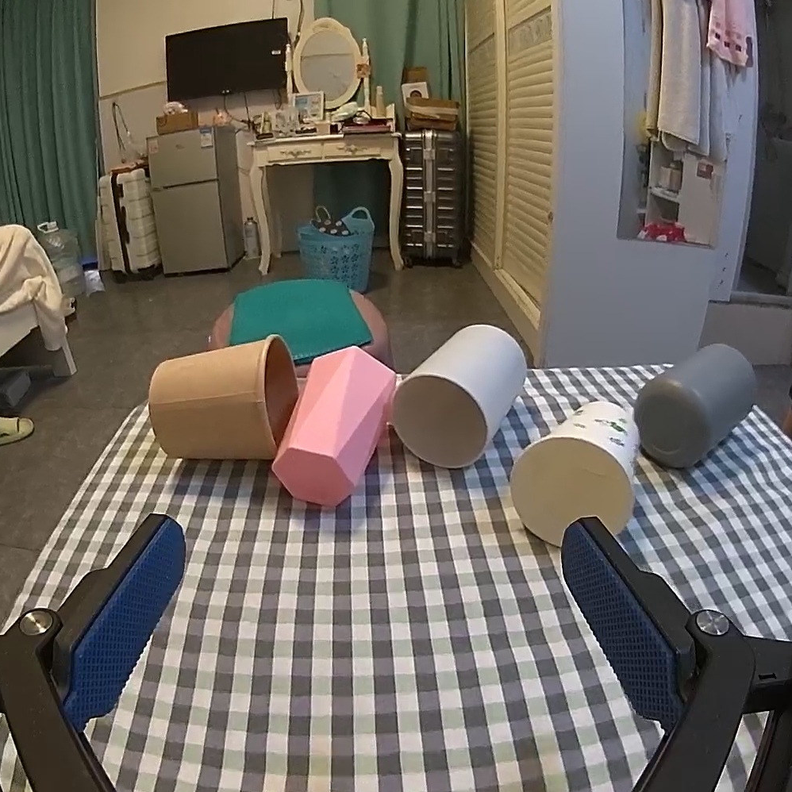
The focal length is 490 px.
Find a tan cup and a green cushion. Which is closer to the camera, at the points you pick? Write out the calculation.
Tan cup: pixel (228, 401), depth ≈ 29.3 cm
Green cushion: pixel (317, 316), depth ≈ 68.5 cm
Compare the depths: 29.3 < 68.5
Closer: tan cup
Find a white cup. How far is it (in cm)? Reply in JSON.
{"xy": [577, 473], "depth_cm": 23.7}
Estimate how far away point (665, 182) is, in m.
1.179
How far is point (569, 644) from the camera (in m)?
0.198
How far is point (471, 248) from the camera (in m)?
2.527
